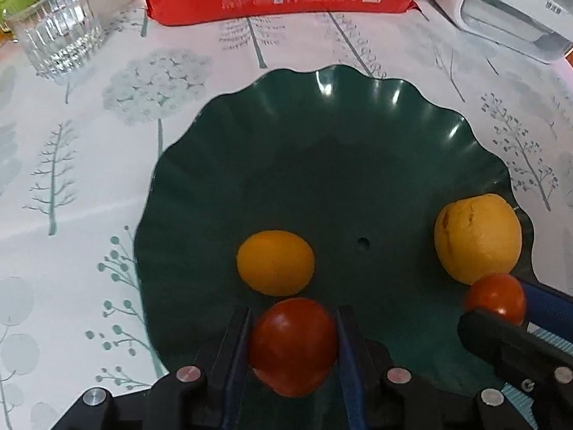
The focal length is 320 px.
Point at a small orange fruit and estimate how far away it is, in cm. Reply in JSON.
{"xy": [276, 261], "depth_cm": 14.1}
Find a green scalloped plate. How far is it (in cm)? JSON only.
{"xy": [342, 176], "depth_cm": 18.6}
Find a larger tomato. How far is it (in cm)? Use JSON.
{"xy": [293, 353], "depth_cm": 10.2}
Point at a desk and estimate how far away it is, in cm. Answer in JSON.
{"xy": [34, 197], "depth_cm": 16.7}
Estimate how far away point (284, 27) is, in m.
0.243
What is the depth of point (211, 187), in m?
0.168
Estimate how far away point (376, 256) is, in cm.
17.3
